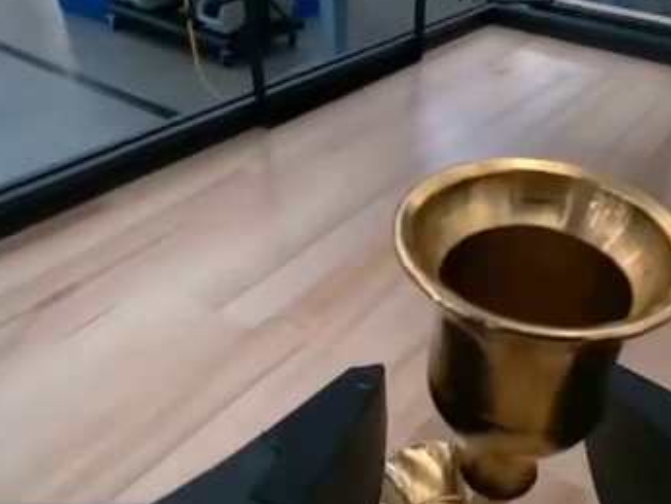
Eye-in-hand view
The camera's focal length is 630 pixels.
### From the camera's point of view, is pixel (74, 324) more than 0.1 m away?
Yes

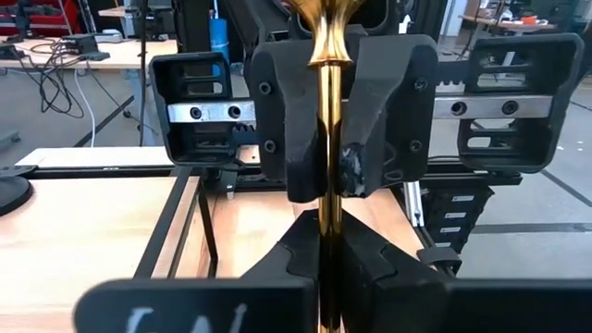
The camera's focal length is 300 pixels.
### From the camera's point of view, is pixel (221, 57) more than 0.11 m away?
Yes

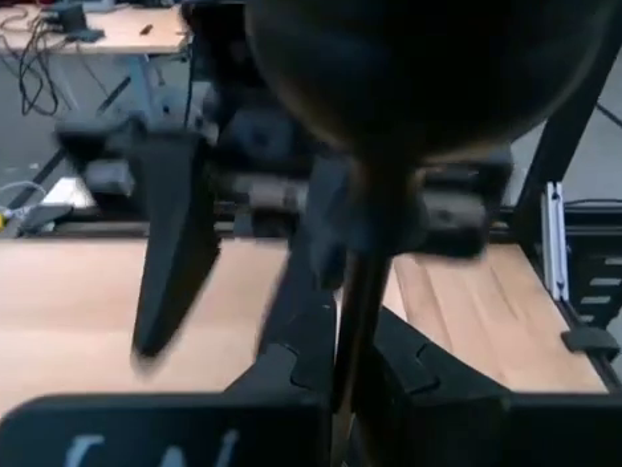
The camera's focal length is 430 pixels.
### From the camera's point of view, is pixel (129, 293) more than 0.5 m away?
No

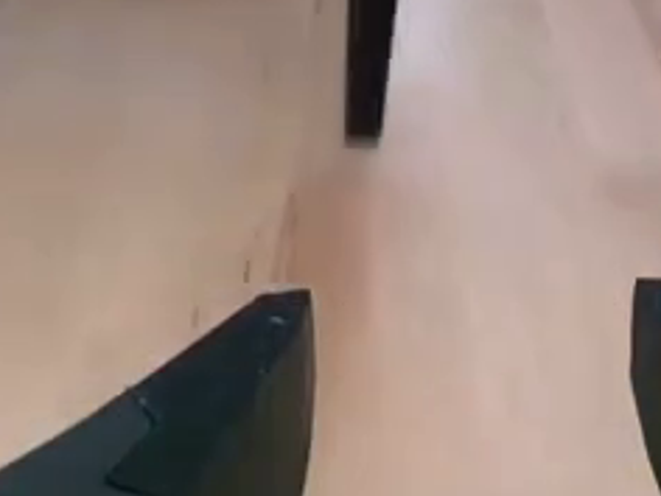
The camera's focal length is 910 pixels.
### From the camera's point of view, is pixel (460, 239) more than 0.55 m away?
No

